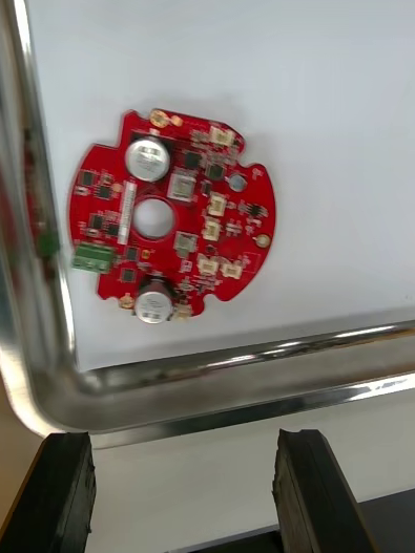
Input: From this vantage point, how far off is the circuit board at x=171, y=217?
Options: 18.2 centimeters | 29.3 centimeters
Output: 18.2 centimeters
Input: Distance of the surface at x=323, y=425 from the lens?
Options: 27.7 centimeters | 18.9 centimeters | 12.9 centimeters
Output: 27.7 centimeters
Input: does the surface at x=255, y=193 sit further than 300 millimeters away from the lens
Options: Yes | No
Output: No
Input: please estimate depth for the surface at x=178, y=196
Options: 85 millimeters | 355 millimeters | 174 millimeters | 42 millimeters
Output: 174 millimeters
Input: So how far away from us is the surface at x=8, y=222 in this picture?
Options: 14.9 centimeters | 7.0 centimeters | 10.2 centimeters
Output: 14.9 centimeters
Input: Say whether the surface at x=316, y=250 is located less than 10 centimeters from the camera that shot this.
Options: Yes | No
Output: No
